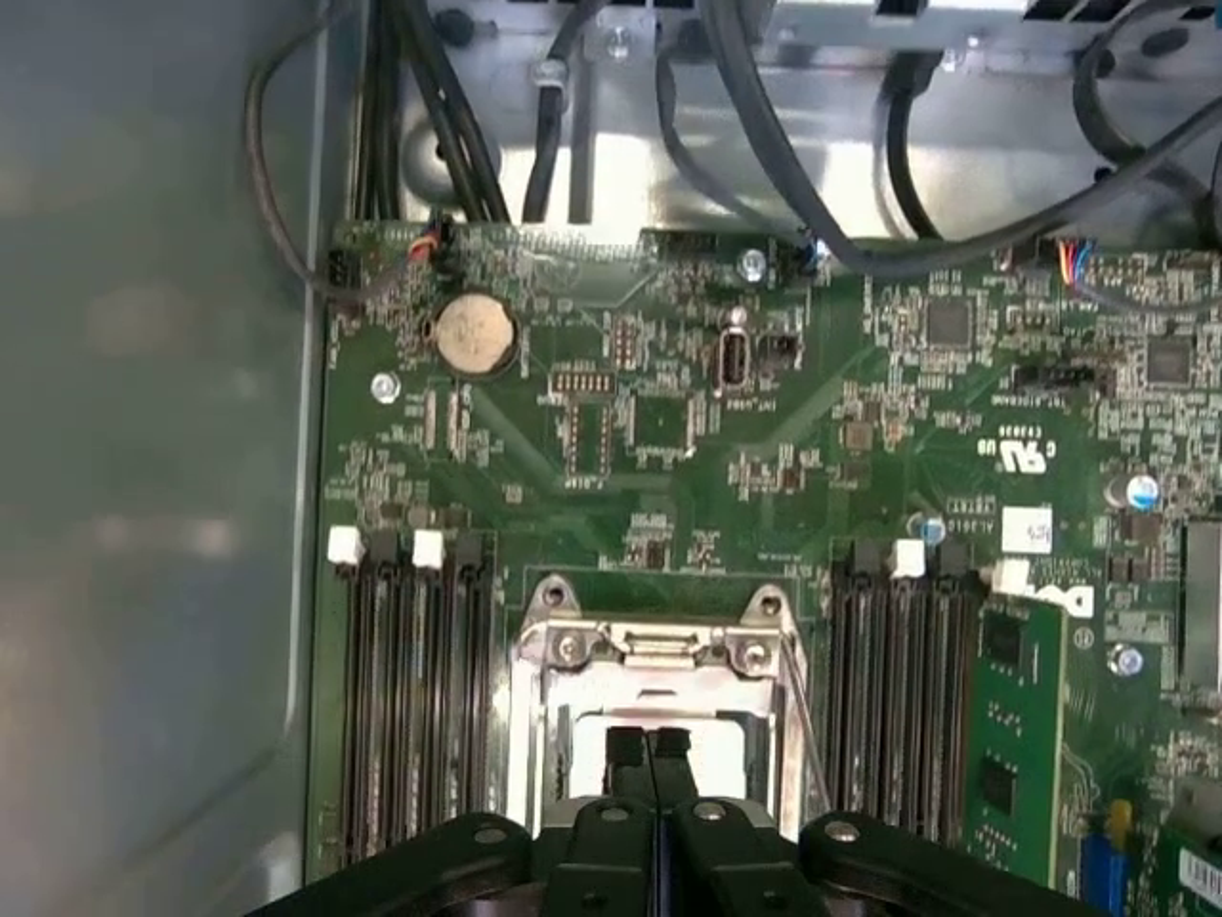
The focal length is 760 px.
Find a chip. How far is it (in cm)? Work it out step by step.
Position in the image: (1169, 354)
Opposite edges: (1169, 337), (1169, 384)
Size in the image = 384 - 337 = 47 px
Real size ≈ 1.2 cm
Distance = focal length · real size / size in the image = 760 · 1.2 / 47 = 19.4 cm
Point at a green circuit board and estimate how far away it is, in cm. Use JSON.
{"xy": [652, 425], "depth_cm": 19.7}
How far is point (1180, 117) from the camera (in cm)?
21.1
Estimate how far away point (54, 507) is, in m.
0.107
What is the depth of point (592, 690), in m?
0.189
